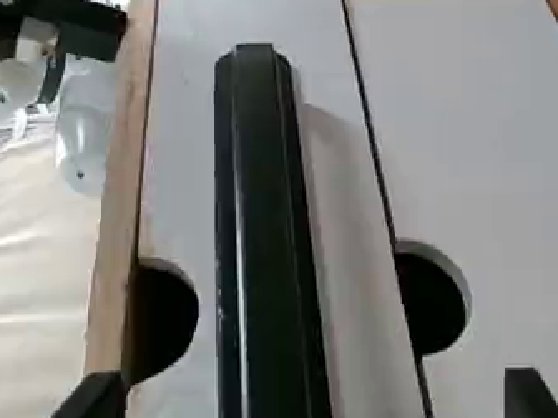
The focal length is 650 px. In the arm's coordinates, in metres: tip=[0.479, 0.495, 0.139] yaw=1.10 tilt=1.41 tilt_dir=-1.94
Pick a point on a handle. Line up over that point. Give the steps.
Handle: pixel (271, 294)
Spot straight below the gripper: (319, 371)
Gap right in the picture ≈ -0.013 m
Gap up in the picture ≈ 0.016 m
Picture right, in the arm's axes = (cos(yaw), sin(yaw)) = (cos(1.10), sin(1.10)) = (0.454, 0.891)
Picture up, in the arm's axes = (-sin(yaw), cos(yaw)) = (-0.891, 0.454)
Move = gap right * picture right + gap up * picture up = -0.013 * (0.454, 0.891) + 0.016 * (-0.891, 0.454) = (-0.020, -0.004) m
Goal = tip + move = (0.479, 0.495) + (-0.020, -0.004) = (0.459, 0.491) m
Length of the move = sqrt((-0.020)^2 + (-0.004)^2) = 0.02040 m
Already lined up (within 0.02 m)? 0.02040 >= 0.02, so no
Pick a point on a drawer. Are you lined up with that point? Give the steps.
Drawer: pixel (186, 196)
Spot straight below the gripper: (319, 371)
Gap right in the picture ≈ -0.074 m
Gap up in the picture ≈ 0.025 m
Picture right, in the arm's axes = (cos(yaw), sin(yaw)) = (cos(1.10), sin(1.10)) = (0.454, 0.891)
Picture up, in the arm's axes = (-sin(yaw), cos(yaw)) = (-0.891, 0.454)
Move = gap right * picture right + gap up * picture up = -0.074 * (0.454, 0.891) + 0.025 * (-0.891, 0.454) = (-0.056, -0.055) m
Goal = tip + move = (0.479, 0.495) + (-0.056, -0.055) = (0.423, 0.440) m
Length of the move = sqrt((-0.056)^2 + (-0.055)^2) = 0.078 m
Lined up (within 0.02 m)? 0.078 >= 0.02, so no
